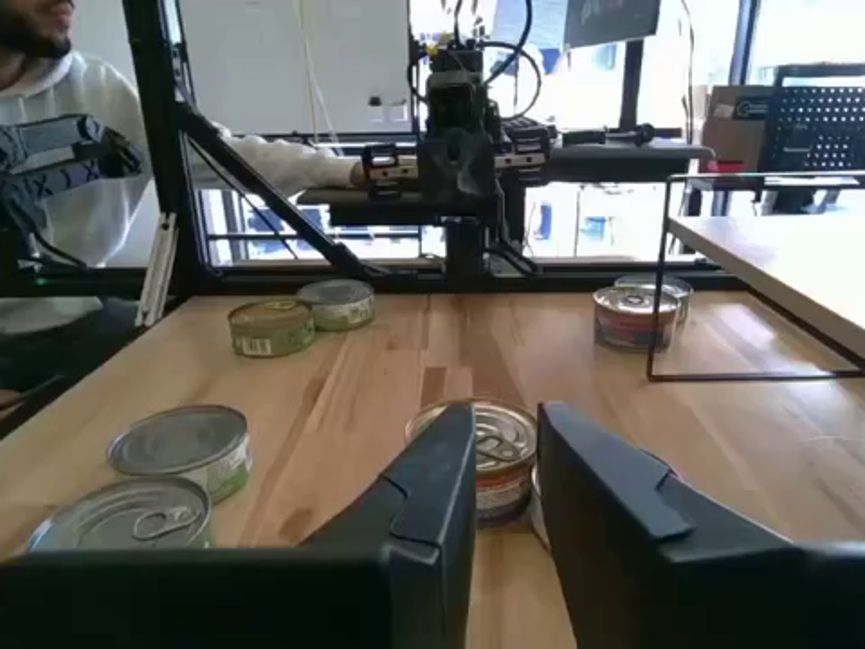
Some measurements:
To reach the silver lid at pixel x=341, y=291, the silver-lidded tin at pixel x=148, y=512 would have to move horizontally in the image, toward the right.
Pushing the silver-lidded tin at pixel x=148, y=512 to the gold-lidded tin at pixel x=273, y=323 moves it, in depth from the camera, farther
Pushing the silver lid at pixel x=341, y=291 to the silver-lidded tin at pixel x=148, y=512 moves it, in depth from the camera, closer
Along the image's vertical axis, the silver lid at pixel x=341, y=291 is displaced from the silver-lidded tin at pixel x=148, y=512 in this direction: up.
The direction the gold-lidded tin at pixel x=273, y=323 must move sideways to be horizontally centred in the image is right.
